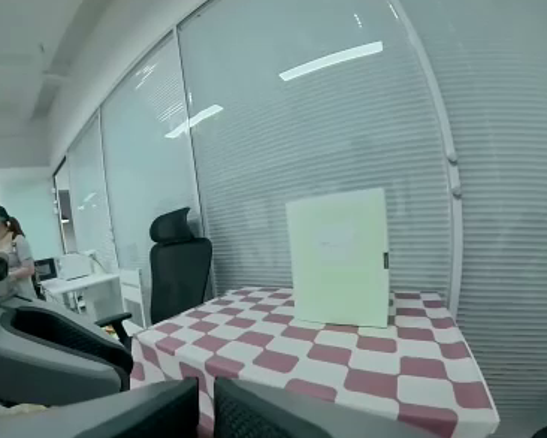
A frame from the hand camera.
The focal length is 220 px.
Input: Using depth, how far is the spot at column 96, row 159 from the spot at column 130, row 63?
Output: 0.97 metres
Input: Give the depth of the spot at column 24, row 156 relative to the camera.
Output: 2.37 metres
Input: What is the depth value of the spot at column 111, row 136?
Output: 1.63 metres
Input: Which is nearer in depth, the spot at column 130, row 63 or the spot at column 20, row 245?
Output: The spot at column 20, row 245
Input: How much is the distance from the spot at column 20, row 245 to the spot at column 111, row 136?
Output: 1.22 metres
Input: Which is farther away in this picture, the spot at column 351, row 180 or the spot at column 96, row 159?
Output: The spot at column 96, row 159
